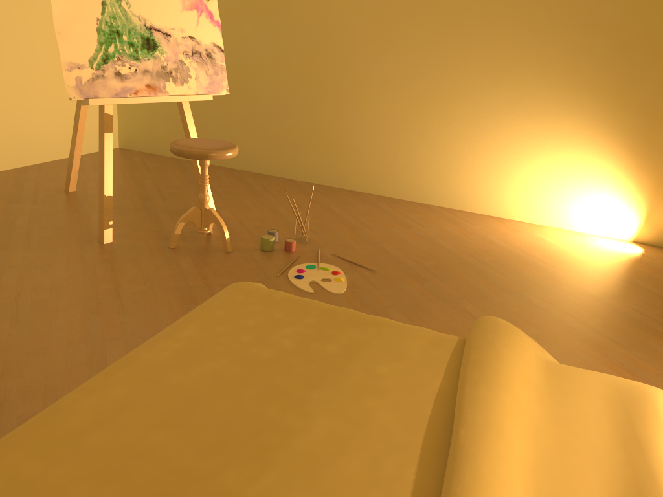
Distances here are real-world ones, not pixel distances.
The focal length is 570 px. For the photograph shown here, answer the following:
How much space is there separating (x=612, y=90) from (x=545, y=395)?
9.96ft

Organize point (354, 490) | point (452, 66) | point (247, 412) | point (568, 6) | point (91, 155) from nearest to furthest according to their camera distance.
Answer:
1. point (354, 490)
2. point (247, 412)
3. point (568, 6)
4. point (452, 66)
5. point (91, 155)

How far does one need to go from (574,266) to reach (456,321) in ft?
3.89

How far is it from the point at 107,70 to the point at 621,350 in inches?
108

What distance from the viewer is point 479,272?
3113 millimetres

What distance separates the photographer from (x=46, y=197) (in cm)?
370

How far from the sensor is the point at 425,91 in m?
4.11

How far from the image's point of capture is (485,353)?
1.31m

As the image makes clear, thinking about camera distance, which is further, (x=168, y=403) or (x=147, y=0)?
(x=147, y=0)

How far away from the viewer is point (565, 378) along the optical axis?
4.46ft

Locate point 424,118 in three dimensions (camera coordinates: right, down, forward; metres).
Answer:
(0.67, -0.94, 4.17)

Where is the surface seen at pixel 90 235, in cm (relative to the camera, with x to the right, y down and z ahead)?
(-131, -7, 314)

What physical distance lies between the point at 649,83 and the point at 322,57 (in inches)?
87.3

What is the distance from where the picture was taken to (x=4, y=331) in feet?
7.00

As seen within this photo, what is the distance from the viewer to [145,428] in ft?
3.50

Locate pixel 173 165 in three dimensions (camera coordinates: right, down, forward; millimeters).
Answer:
(-1321, -689, 4790)

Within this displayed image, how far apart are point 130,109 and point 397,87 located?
2.45 m

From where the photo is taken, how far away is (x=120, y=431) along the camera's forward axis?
1049 mm

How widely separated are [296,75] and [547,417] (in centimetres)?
371

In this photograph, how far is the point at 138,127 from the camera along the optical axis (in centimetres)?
512

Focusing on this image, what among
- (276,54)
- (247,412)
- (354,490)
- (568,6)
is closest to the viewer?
(354,490)

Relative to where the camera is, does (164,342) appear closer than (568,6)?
Yes

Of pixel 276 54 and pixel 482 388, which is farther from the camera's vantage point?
pixel 276 54
